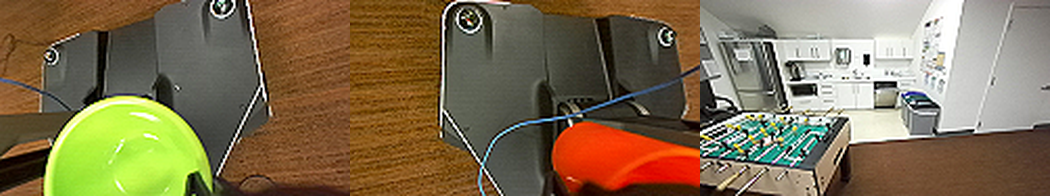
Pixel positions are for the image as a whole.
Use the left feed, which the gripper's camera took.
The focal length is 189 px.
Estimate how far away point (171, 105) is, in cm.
43.9
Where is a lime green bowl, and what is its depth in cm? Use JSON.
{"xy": [125, 151], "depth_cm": 16.9}
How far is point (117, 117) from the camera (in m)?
0.161
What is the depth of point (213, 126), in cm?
39.9
